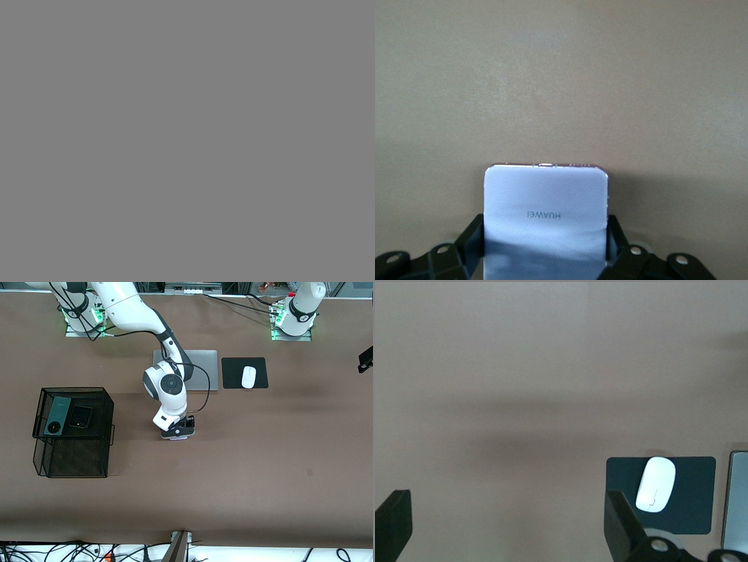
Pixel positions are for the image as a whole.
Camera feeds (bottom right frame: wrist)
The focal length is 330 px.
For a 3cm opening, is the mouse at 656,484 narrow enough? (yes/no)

No.

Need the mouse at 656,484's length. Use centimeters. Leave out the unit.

11.2

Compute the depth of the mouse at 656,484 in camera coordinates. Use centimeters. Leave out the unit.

61.1

